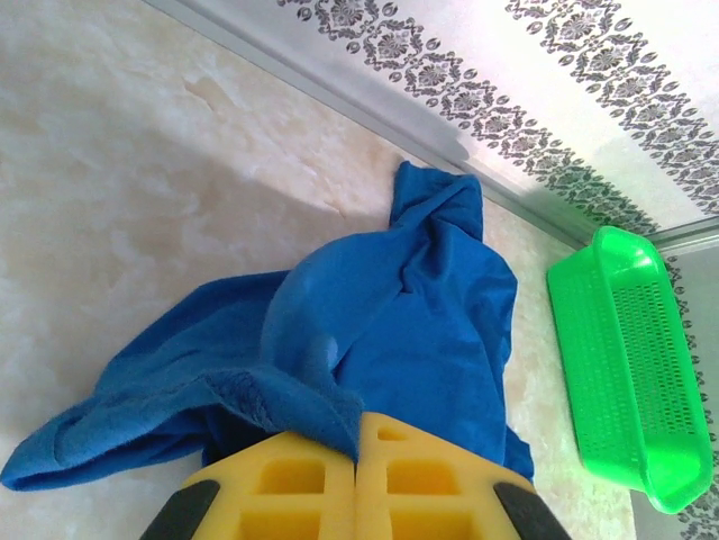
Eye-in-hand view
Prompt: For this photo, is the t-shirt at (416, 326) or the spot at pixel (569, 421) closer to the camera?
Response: t-shirt at (416, 326)

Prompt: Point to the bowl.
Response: Not in this picture.

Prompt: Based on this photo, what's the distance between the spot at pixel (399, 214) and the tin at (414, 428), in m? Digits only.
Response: Tin not found.

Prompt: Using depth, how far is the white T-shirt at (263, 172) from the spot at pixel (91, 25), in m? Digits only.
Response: Not in this picture.

